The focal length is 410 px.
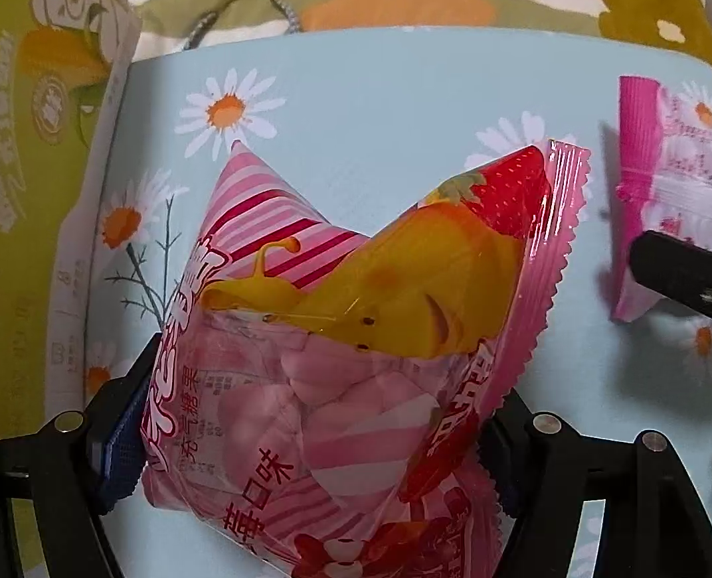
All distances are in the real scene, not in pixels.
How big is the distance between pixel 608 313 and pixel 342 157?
0.133m

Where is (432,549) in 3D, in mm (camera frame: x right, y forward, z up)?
(19, 81, -62)

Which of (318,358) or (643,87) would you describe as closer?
(318,358)

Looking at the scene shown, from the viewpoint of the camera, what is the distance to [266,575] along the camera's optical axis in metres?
0.135

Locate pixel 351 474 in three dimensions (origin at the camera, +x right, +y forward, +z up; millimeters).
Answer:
(0, 76, -37)

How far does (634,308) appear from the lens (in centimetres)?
13.8

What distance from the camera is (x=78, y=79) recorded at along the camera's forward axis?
0.128 metres

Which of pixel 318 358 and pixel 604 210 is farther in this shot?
pixel 604 210

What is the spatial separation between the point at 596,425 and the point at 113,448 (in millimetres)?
168

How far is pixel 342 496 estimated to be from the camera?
7.7 centimetres

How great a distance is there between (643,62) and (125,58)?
0.305m

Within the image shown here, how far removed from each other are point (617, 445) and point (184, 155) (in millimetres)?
192

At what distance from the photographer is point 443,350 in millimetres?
72

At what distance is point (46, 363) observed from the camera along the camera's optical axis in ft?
0.396

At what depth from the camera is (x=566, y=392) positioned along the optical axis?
0.146 meters

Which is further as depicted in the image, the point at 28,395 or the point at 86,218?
the point at 86,218

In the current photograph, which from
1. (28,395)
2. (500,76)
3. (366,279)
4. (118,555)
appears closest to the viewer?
(366,279)

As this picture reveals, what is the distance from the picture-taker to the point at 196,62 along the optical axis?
0.585ft

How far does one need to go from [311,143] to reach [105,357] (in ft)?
0.427

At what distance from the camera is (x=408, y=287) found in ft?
0.223

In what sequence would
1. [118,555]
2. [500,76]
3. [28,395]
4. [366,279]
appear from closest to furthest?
[366,279] → [28,395] → [118,555] → [500,76]

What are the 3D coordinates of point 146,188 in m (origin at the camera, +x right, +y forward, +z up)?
(-0.095, 0.164, 0.044)

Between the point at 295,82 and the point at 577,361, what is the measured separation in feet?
0.577
